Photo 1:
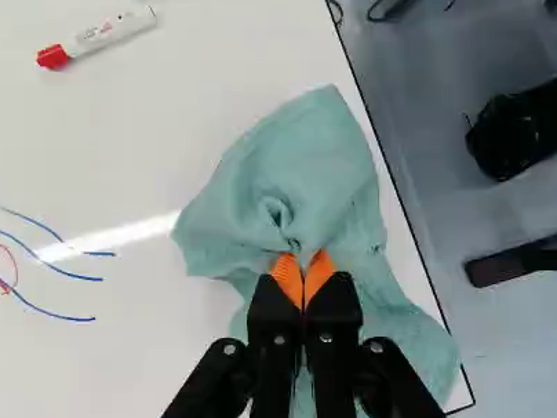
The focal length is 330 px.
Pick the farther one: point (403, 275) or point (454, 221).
Point (454, 221)
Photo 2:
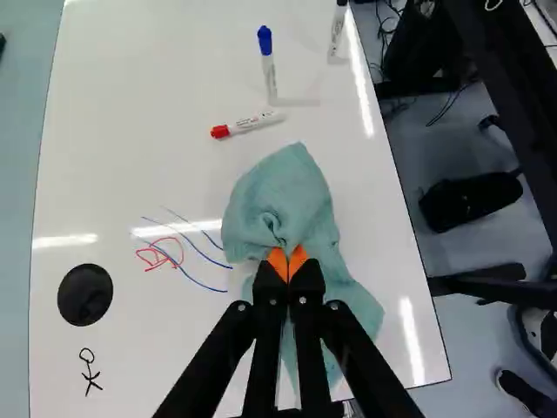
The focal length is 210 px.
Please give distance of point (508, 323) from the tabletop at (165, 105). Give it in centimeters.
163.6 cm
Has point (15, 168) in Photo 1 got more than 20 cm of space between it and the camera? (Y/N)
Y
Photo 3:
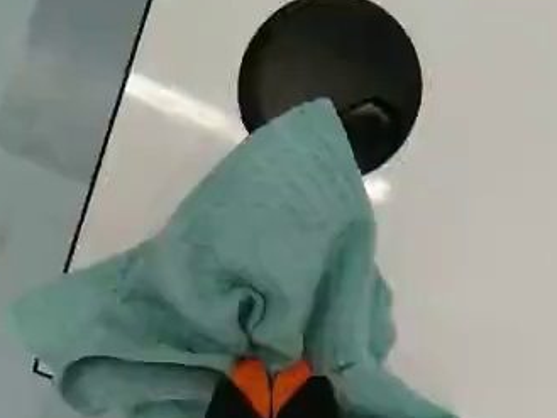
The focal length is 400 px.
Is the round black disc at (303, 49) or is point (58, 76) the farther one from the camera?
Point (58, 76)
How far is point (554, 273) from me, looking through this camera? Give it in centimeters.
21.2 cm
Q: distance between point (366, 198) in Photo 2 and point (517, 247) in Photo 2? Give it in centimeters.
136.6 cm
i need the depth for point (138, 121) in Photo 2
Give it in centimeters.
36.0 cm
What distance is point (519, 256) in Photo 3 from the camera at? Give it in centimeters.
21.3 cm
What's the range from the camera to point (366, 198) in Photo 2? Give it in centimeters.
32.9 cm
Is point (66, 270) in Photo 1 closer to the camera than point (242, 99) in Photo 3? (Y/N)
N
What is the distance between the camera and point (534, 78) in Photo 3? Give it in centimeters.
22.1 cm
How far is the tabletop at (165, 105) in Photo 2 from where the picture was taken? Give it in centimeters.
36.5 cm
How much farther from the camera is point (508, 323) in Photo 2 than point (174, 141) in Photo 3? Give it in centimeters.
78.1 cm
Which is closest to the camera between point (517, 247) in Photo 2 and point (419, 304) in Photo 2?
Point (419, 304) in Photo 2
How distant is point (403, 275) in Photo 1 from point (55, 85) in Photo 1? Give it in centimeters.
38.2 cm
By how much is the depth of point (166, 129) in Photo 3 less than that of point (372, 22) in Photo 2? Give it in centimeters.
117.4 cm
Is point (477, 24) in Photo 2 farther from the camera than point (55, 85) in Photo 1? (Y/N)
Y
